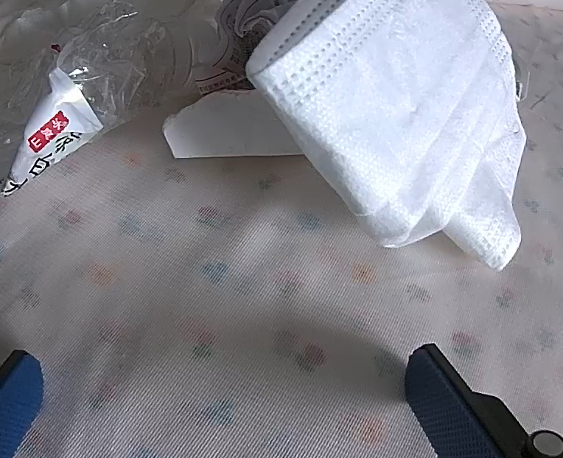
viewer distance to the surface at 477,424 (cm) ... 7.7
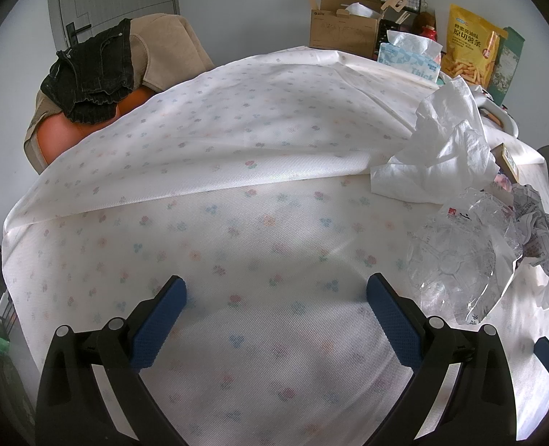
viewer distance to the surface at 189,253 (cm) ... 12.8
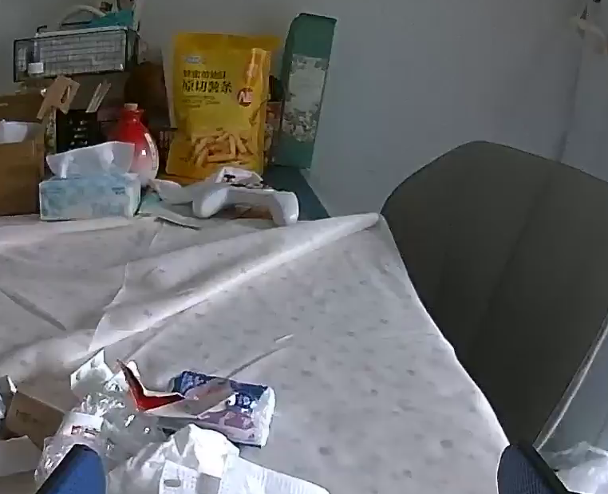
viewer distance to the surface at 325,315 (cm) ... 47.7
